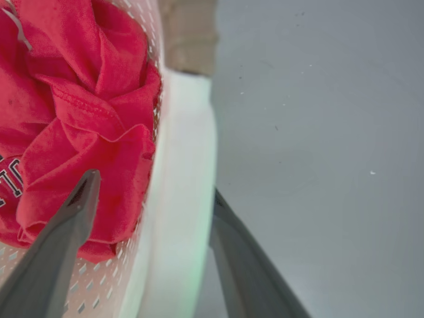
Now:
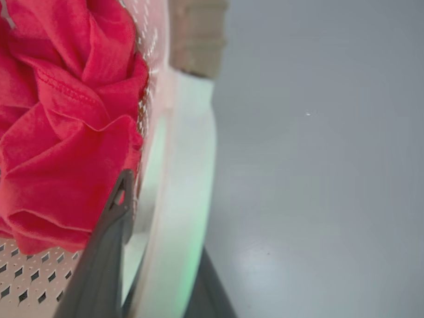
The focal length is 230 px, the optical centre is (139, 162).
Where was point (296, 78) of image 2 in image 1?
[348, 129]
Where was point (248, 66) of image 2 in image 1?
[283, 116]
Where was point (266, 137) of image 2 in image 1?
[313, 204]
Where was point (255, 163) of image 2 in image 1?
[300, 236]
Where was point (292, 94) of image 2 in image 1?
[345, 149]
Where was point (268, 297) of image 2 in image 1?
out of view
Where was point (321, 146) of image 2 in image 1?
[388, 213]
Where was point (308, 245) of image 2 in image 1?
out of view
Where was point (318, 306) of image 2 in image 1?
out of view
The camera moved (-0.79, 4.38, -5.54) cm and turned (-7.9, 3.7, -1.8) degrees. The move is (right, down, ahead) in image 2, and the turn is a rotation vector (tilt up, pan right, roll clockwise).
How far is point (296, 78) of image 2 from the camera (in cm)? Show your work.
Same point in image 1: (348, 129)
Lens distortion: too large to triangulate
Depth: about 24.8 cm
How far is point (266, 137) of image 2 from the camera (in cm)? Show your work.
Same point in image 1: (313, 204)
Lens distortion: small
With the camera's turn undone = (313, 204) rotated by (7.9, -3.7, 1.8) degrees = (287, 176)
Disparity in y = 176 - 137 = 39 px
Pixels from centre = 176 - 162 = 14 px
Depth = (focal length * move down - pixels from centre * move ahead) / disparity = (230 * 4.38 - 14 * (-5.54)) / 39 = (1007.4 - (-77.56)) / 39 = 1084.96 / 39 = 27.8 cm
